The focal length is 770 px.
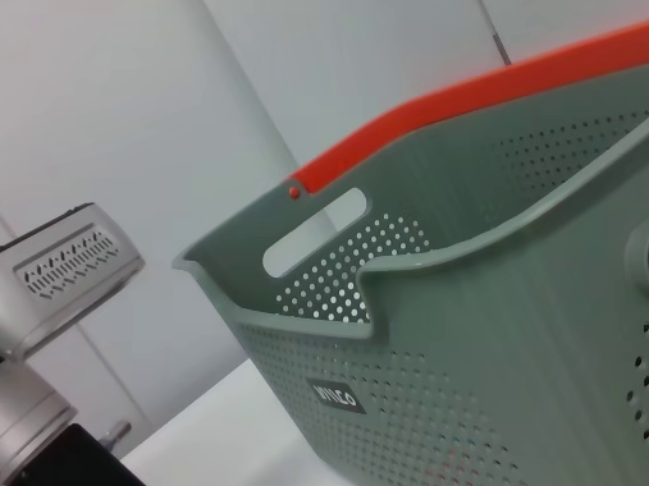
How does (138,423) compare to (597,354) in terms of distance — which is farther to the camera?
(138,423)

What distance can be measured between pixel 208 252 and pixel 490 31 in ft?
0.827

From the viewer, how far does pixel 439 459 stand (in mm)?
383

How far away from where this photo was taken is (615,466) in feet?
1.026

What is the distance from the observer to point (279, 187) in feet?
1.939

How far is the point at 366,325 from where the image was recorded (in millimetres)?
352

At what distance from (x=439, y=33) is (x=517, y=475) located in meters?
0.351

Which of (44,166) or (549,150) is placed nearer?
(549,150)

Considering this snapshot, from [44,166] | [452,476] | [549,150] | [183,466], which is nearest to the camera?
[452,476]

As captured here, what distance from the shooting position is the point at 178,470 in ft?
2.307

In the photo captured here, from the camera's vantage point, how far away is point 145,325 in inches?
33.96

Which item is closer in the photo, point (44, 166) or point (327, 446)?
point (327, 446)

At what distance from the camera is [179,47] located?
2.751ft

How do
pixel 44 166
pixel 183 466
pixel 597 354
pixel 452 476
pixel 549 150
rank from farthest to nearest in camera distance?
1. pixel 44 166
2. pixel 183 466
3. pixel 549 150
4. pixel 452 476
5. pixel 597 354

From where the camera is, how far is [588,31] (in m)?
0.469

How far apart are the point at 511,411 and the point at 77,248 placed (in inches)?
9.19

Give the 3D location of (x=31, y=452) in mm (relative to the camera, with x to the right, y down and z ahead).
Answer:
(-143, 102, 391)

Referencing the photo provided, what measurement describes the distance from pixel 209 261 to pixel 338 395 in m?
0.167

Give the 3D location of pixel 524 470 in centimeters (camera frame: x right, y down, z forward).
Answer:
(8.6, 9.8, 33.1)

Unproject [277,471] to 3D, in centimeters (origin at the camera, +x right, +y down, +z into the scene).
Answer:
(-3.6, 17.8, 60.7)

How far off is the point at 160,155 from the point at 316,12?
0.260m

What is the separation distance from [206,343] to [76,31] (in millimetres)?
358

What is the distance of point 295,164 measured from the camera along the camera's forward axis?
2.948ft
